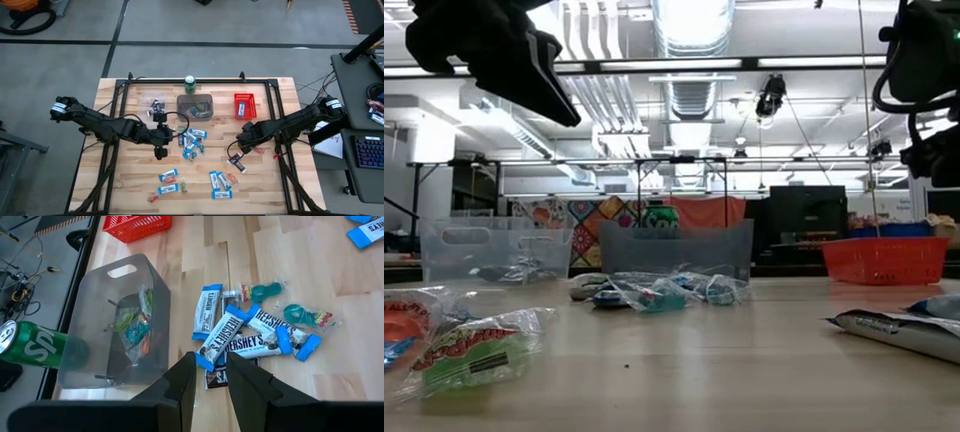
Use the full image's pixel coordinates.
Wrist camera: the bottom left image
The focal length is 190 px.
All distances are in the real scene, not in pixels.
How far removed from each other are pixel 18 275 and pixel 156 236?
323.7cm

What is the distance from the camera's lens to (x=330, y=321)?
0.227 m

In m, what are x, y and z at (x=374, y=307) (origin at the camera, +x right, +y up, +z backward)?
(0.206, 0.020, -0.219)

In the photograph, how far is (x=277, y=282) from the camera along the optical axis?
0.271 meters

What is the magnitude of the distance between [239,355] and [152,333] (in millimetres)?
187

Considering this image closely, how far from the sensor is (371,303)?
0.222 metres

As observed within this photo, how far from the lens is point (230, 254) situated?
0.327 meters

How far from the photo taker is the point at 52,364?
0.321 meters

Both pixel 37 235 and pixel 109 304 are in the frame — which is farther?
pixel 37 235

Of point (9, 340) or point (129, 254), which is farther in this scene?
point (129, 254)

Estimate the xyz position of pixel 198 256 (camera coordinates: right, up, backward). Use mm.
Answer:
(9, 127, -354)

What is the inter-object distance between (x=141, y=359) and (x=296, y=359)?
18.6 centimetres

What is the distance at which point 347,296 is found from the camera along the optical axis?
0.234 meters

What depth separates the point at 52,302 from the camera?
2137 mm

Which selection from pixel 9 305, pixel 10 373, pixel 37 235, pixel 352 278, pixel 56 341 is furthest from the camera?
pixel 37 235

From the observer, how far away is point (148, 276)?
33.3 centimetres

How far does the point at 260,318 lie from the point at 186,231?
248mm
